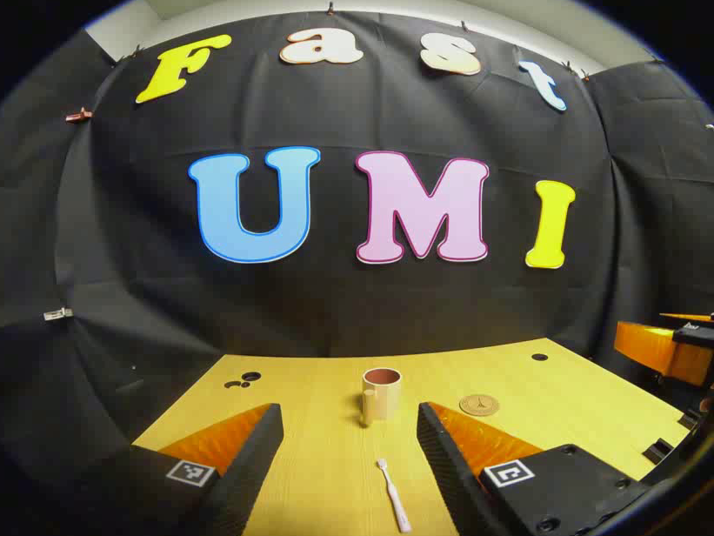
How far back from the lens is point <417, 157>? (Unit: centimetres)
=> 62.9 centimetres
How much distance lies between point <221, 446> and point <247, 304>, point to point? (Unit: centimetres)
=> 63.2 centimetres
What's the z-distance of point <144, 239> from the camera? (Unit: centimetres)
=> 60.1 centimetres
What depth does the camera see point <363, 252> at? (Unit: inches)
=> 26.0 inches
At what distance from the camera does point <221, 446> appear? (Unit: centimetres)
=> 8.5 centimetres
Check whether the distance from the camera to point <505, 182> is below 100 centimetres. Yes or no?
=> yes
